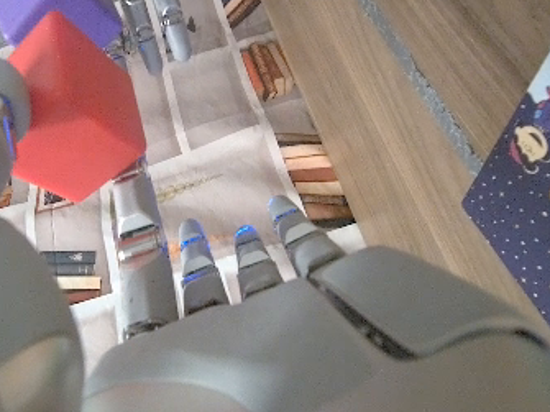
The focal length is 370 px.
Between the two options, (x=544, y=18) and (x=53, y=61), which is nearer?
(x=53, y=61)

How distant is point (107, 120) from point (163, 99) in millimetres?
618

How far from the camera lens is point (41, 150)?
119 mm

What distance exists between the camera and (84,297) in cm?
51.9

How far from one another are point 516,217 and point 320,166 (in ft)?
1.39

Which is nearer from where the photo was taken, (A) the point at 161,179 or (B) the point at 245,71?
(A) the point at 161,179

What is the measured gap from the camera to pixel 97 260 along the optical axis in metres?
0.55

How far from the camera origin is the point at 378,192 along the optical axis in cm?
48.8

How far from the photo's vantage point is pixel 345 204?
611 millimetres

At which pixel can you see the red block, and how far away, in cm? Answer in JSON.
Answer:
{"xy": [69, 104], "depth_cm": 11.4}

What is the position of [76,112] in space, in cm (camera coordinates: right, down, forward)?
(-6.8, -3.0, 11.6)

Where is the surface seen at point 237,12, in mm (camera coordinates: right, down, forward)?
(-90, -389, 821)

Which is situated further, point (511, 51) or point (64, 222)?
point (64, 222)

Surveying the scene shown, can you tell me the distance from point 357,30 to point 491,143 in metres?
0.20

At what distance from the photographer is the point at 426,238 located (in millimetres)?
413

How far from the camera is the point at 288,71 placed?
72.9cm

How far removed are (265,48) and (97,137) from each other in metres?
0.69

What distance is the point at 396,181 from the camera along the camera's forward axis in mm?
442
